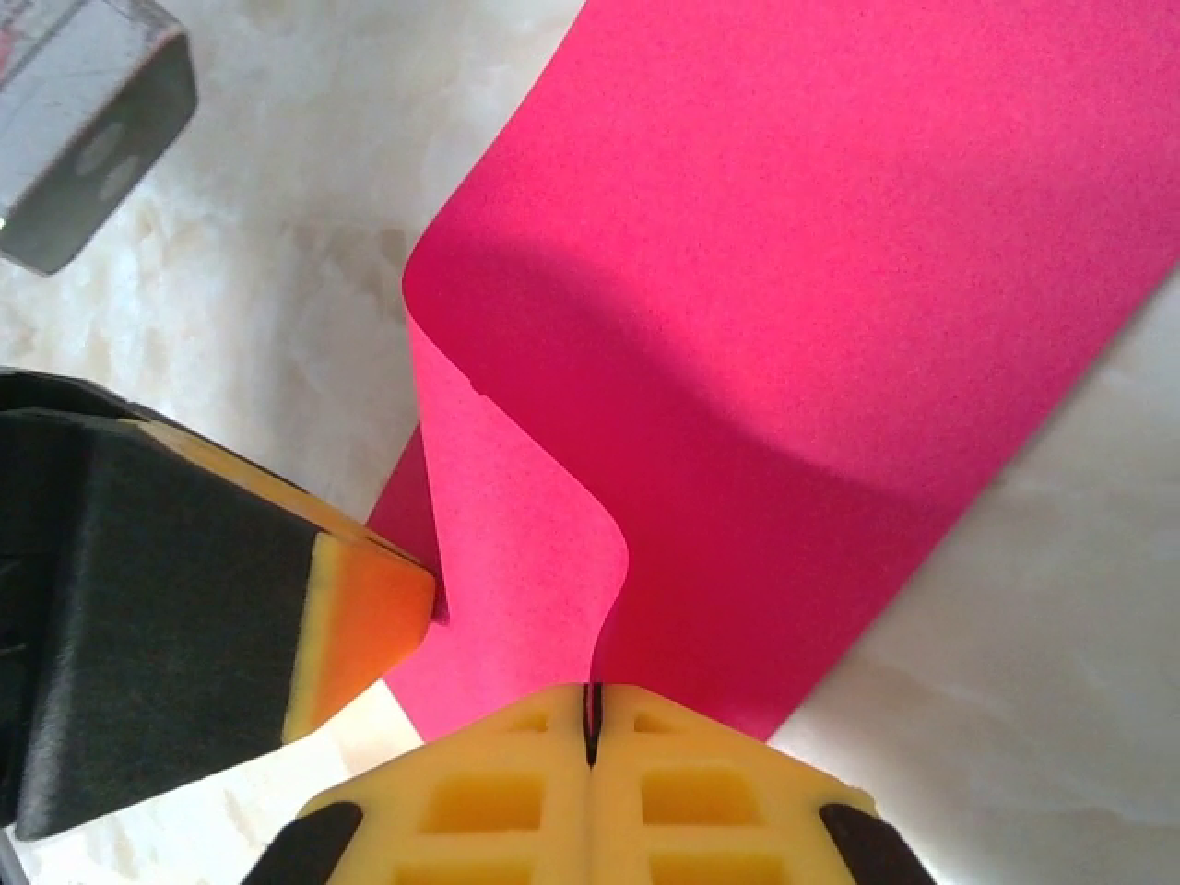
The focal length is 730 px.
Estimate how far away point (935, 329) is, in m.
0.10
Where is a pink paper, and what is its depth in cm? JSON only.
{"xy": [784, 259], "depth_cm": 11.2}
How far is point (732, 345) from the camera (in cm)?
11.6
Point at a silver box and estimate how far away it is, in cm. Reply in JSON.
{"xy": [96, 72], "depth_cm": 10.3}
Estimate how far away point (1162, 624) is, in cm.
8.4
